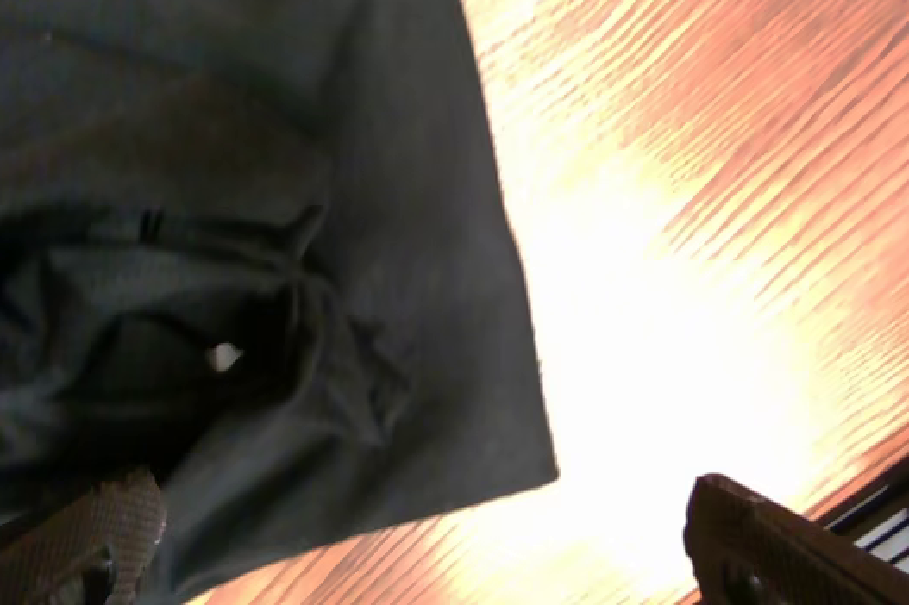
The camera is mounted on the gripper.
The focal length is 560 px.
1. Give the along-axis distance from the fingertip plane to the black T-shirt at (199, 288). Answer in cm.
7.7 centimeters
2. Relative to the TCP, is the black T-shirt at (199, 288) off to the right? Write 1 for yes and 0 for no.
0
